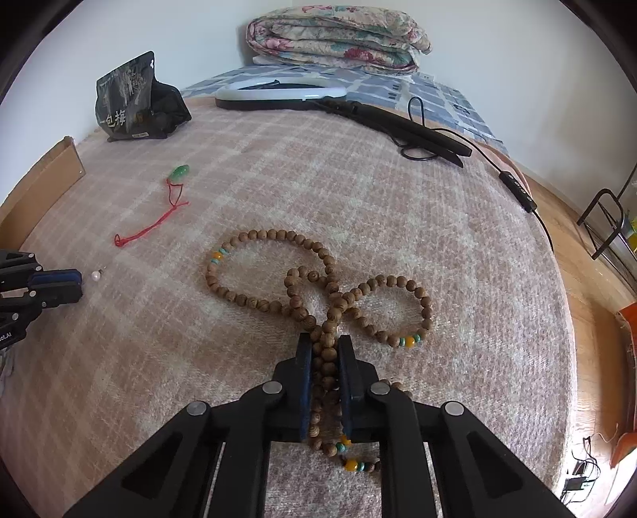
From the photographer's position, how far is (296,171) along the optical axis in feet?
0.689

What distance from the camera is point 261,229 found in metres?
0.165

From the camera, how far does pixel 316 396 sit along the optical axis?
104 mm

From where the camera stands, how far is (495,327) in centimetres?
13.0

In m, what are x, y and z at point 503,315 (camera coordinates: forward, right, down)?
(0.135, 0.128, 0.028)

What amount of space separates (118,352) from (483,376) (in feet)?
0.725

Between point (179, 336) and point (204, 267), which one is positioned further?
point (204, 267)

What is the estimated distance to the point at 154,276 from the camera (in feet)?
0.453

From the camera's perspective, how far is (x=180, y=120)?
0.286 metres

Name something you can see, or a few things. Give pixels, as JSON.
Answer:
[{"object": "wooden bead necklace", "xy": [254, 235]}]

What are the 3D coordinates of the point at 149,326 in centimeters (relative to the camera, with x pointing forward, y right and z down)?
(11.9, -10.2, 3.0)

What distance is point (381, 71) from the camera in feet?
2.285

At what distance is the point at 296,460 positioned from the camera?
0.294ft

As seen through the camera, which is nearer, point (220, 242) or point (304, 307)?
point (304, 307)

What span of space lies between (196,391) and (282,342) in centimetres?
5.3

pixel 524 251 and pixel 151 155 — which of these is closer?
pixel 524 251

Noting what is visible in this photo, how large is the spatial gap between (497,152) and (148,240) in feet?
1.751

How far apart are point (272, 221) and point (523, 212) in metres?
0.292
